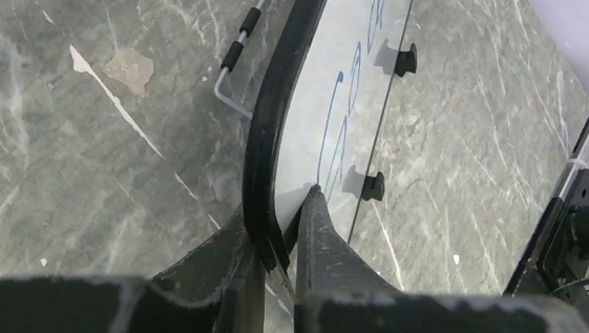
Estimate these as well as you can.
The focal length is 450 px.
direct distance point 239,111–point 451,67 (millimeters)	305
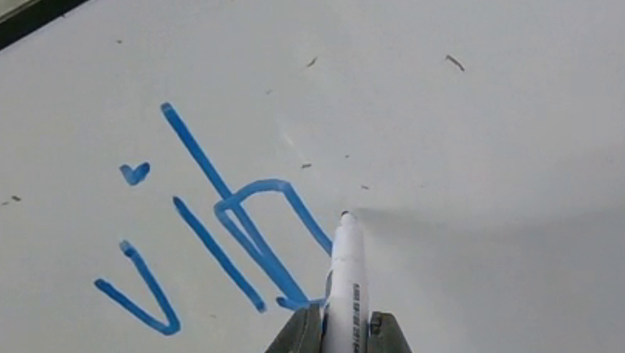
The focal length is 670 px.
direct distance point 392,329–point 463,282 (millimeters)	101
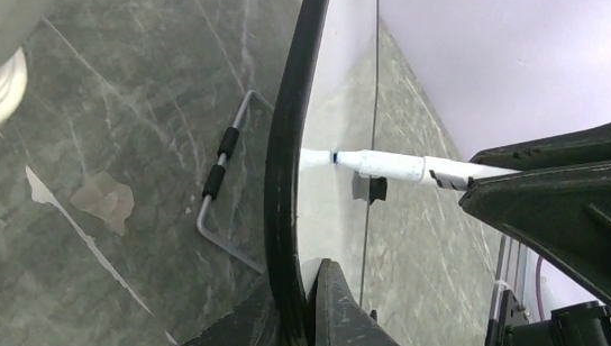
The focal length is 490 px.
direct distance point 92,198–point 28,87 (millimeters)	70
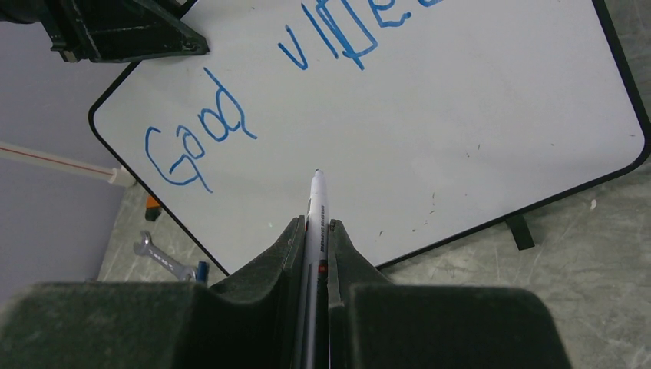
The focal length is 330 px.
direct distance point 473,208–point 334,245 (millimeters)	234
